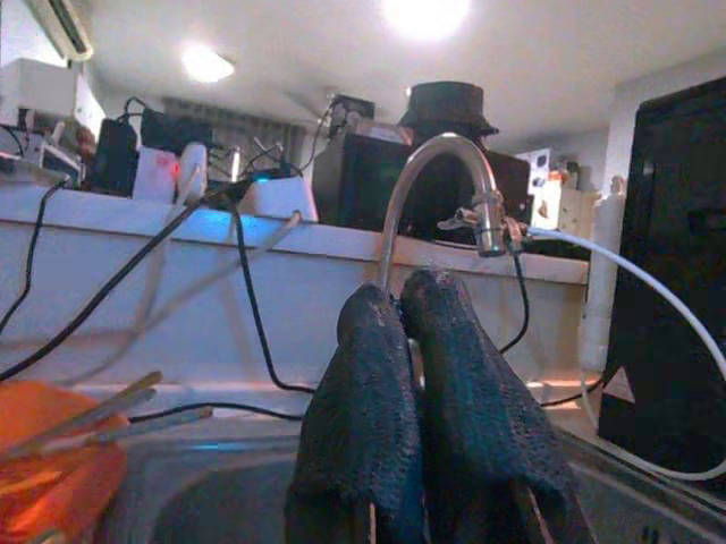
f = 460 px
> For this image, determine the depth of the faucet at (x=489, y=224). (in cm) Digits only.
37.4
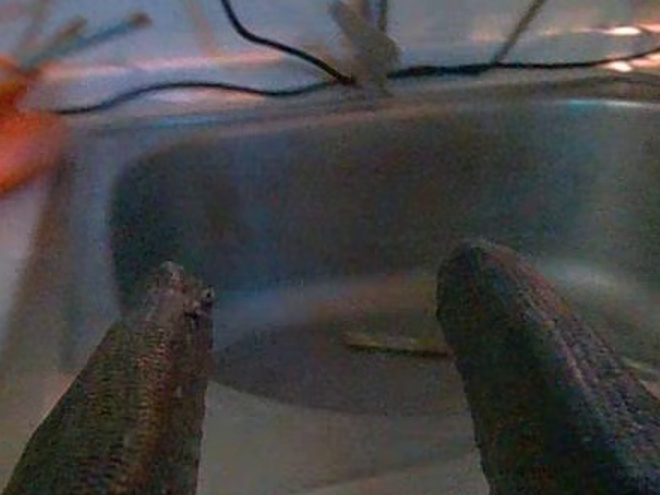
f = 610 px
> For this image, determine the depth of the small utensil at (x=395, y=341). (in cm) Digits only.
49.7
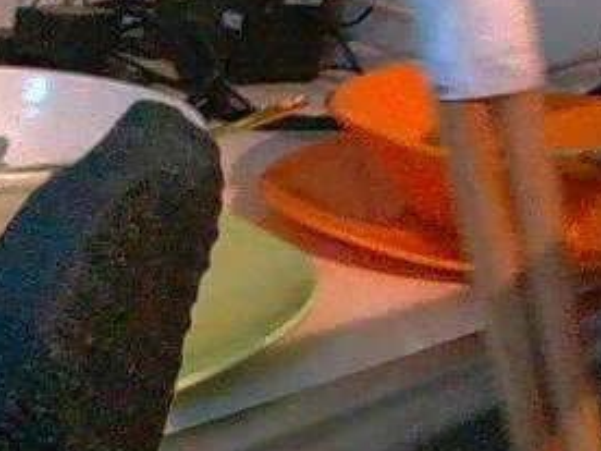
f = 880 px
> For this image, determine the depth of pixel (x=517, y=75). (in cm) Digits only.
11.7
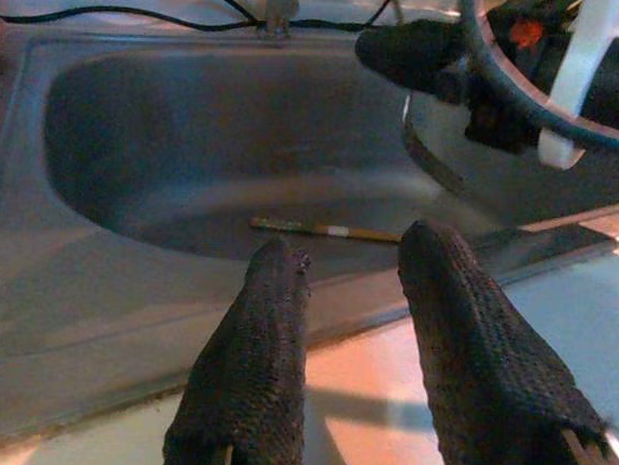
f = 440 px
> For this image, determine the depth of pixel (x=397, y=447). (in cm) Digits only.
10.2
